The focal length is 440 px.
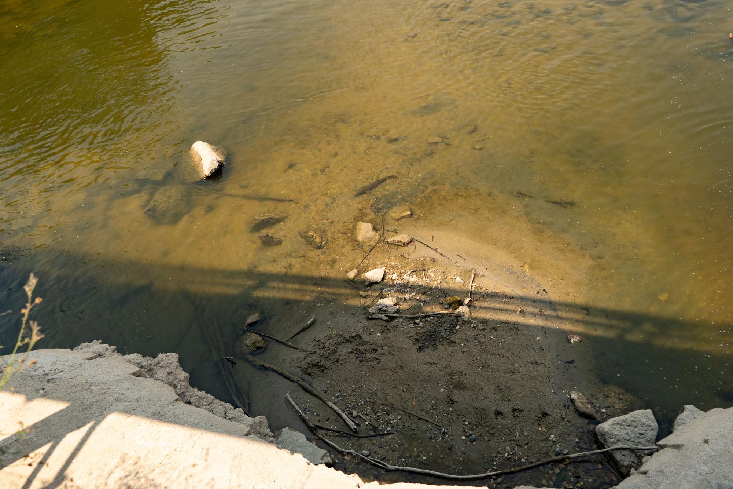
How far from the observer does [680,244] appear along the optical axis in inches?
237

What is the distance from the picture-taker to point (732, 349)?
4.94 metres

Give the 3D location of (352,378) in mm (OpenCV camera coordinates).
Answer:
(-158, 1503, 4902)

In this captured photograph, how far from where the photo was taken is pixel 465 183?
23.9 ft

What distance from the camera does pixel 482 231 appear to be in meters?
6.49

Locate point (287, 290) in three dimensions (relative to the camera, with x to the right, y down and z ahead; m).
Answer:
(-1.10, 0.65, 6.13)

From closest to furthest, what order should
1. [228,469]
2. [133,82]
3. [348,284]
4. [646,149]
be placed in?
[228,469], [348,284], [646,149], [133,82]

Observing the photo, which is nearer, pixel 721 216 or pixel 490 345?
pixel 490 345

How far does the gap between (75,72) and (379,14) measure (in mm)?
7801

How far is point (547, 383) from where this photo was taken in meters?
4.70

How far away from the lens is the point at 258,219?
23.6 feet

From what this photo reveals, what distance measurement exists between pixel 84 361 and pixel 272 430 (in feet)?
6.48

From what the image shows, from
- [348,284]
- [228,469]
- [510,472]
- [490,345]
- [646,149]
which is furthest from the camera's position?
[646,149]

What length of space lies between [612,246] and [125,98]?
33.9ft

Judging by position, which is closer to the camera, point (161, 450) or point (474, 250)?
point (161, 450)

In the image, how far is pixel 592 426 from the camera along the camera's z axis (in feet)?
14.4

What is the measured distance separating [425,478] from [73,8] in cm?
1684

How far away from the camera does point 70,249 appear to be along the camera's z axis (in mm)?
7129

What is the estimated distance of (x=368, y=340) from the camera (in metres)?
5.18

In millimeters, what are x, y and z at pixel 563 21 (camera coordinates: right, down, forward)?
(4527, -5121, 10047)

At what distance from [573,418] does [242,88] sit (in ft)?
29.9

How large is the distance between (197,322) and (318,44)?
7.92m

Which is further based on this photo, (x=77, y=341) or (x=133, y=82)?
(x=133, y=82)
